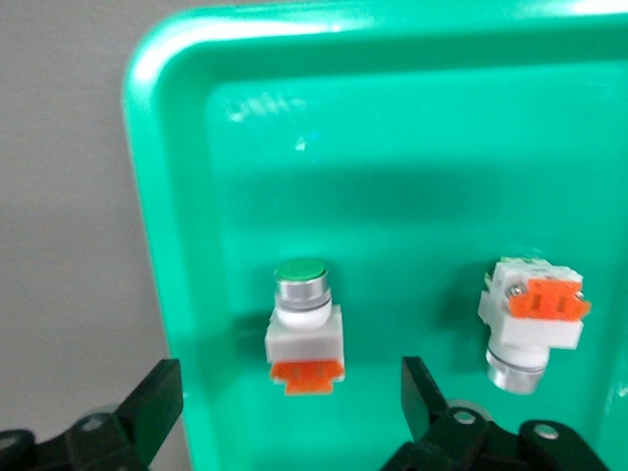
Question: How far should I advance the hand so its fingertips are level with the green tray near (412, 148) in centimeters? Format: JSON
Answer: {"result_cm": 2.7}

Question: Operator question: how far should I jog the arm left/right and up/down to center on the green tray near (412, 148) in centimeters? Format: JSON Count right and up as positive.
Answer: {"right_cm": 5.6, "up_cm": 10.4}

